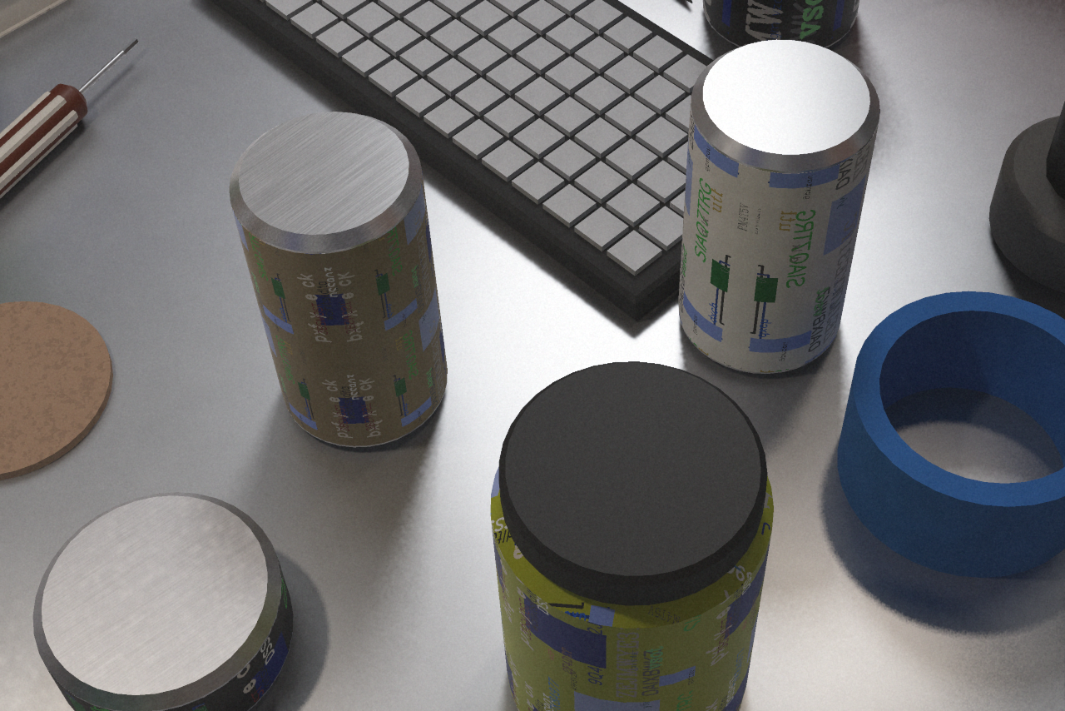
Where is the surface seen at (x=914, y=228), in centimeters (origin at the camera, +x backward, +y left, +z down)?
(-67.3, -16.3, -5.4)

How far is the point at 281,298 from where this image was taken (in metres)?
0.545

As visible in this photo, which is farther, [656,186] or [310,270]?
[656,186]

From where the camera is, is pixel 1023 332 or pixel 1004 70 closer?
pixel 1023 332

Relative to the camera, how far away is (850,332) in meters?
0.640

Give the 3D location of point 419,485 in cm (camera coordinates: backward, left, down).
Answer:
(-60.2, 4.3, 5.0)

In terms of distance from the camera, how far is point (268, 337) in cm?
58.4

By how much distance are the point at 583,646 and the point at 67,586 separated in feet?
0.635

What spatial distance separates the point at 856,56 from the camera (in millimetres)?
740

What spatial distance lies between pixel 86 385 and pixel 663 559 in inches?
11.70

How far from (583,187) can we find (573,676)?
26.0 cm

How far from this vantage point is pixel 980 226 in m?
0.673

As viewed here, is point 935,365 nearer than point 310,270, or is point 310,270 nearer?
point 310,270

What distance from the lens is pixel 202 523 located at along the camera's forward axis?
0.554 meters

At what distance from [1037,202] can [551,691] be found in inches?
11.56

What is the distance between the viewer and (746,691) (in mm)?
546

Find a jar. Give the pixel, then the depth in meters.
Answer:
(631, 543), 0.434 meters

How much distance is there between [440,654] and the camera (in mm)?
558
